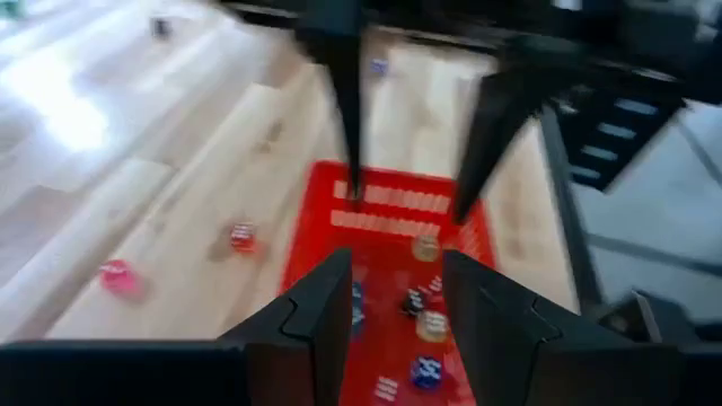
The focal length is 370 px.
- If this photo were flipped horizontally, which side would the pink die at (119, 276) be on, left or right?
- Right.
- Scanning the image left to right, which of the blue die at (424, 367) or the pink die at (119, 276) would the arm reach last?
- The blue die.
